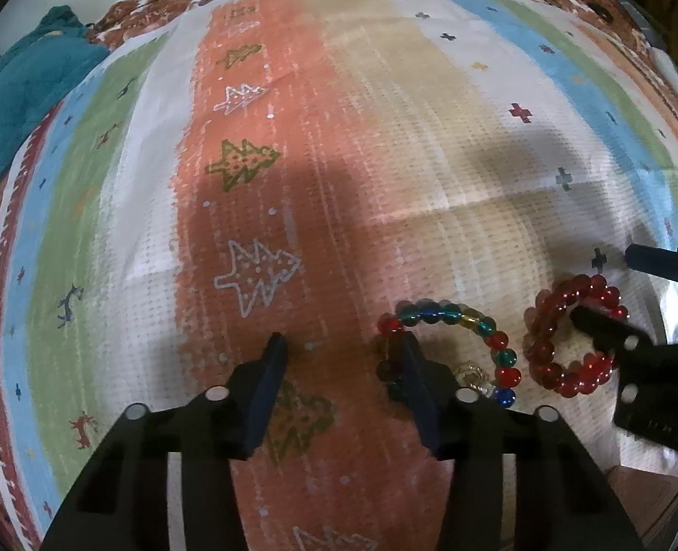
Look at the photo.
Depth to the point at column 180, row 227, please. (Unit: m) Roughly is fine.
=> 0.14m.
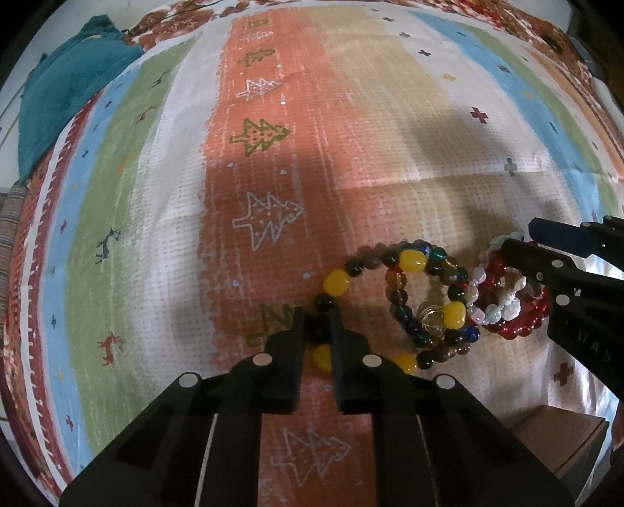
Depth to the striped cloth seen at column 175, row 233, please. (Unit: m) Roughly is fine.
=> 0.14m.
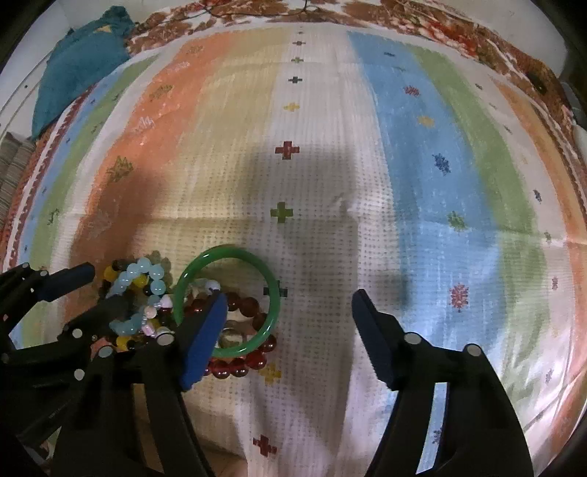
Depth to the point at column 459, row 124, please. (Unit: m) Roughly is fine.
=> 0.19m.
